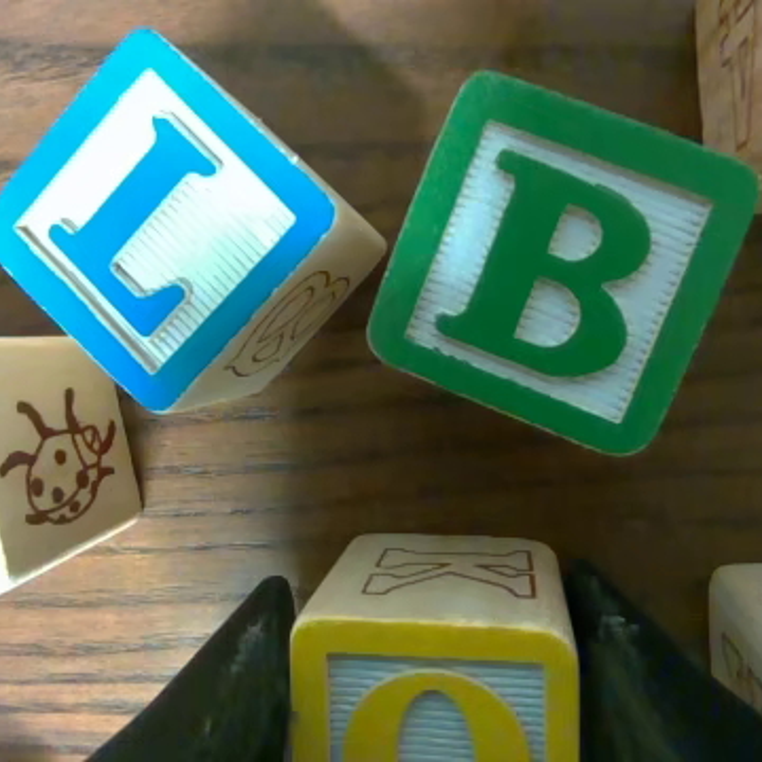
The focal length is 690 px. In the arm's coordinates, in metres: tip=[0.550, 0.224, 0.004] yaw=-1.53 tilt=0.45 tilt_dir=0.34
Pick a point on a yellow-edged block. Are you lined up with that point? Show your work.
Yellow-edged block: pixel (437, 667)
Going straight down, the gripper lands at: (406, 629)
Error right in the image ≈ 0.006 m
Error up in the image ≈ 0.005 m, ignoring height (the point only appears below the landing spot because of the viewpoint)
Image right, in the arm's axes = (cos(yaw), sin(yaw)) = (cos(-1.53), sin(-1.53)) = (0.041, -0.999)
Image up, in the arm's axes = (-sin(yaw), cos(yaw)) = (0.999, 0.041)
Move = error right * image right + error up * image up = 0.006 * (0.041, -0.999) + 0.005 * (0.999, 0.041) = (0.005, -0.006) m
Goal = tip + move = (0.550, 0.224) + (0.005, -0.006) = (0.555, 0.218) m
Length of the move = sqrt(0.005^2 + (-0.006)^2) = 0.008 m
Lined up (within 0.02 m)? 0.008 < 0.02, so yes
